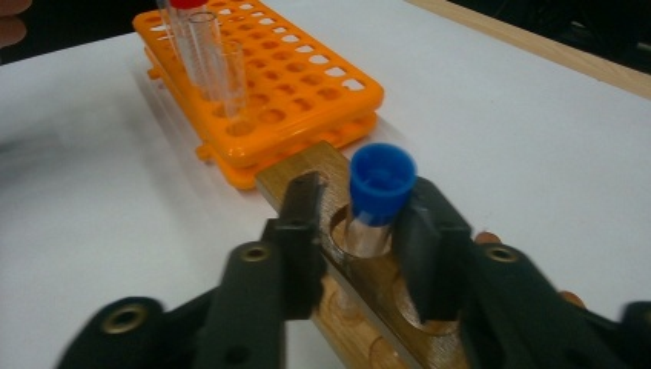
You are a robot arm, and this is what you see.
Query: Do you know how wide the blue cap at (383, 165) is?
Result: 13mm
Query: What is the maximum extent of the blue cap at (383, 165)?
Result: 18mm
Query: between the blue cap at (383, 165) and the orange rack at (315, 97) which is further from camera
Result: the orange rack
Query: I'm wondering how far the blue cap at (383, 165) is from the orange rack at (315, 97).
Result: 168mm
